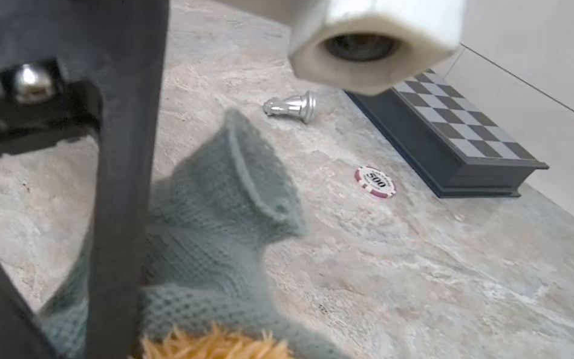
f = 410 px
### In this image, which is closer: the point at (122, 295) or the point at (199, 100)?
the point at (122, 295)

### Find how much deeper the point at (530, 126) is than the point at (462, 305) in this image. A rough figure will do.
251 millimetres

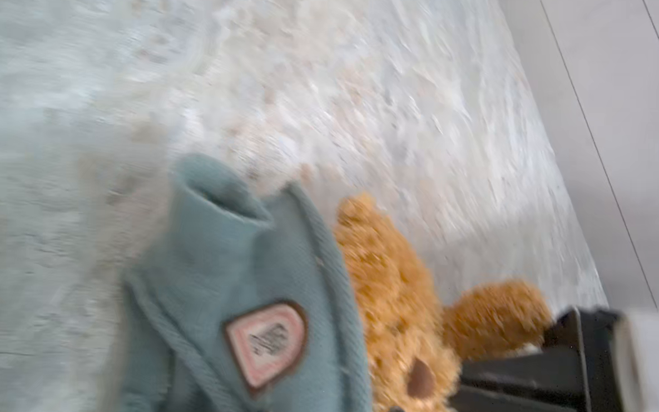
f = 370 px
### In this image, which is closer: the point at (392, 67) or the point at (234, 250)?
the point at (234, 250)

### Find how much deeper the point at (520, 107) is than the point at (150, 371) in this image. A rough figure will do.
442 millimetres

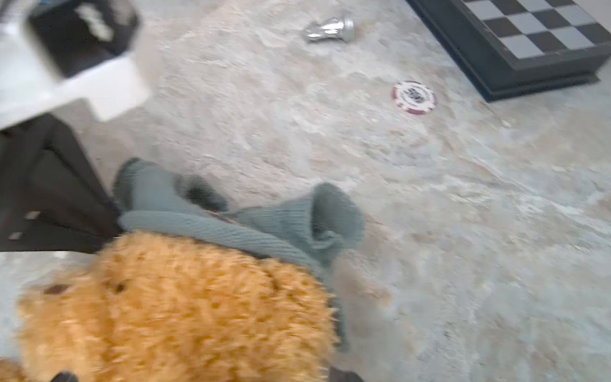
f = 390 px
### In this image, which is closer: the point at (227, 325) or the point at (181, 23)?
the point at (227, 325)

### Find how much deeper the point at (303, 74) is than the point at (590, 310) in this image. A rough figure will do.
67 millimetres

